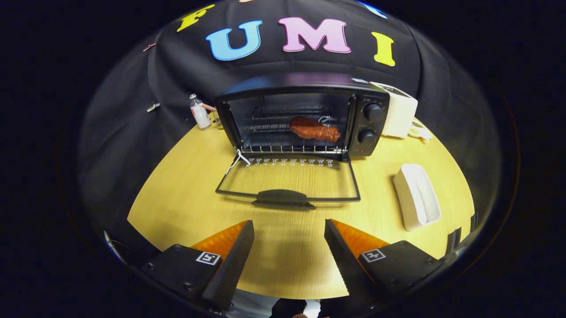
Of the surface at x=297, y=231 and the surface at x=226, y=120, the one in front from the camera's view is the surface at x=297, y=231.
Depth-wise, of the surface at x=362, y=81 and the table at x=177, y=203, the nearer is the surface at x=362, y=81.
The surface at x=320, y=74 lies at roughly 0.29 m from the camera.
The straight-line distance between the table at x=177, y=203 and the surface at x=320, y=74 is 0.52 m.
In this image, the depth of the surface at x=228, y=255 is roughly 0.07 m.
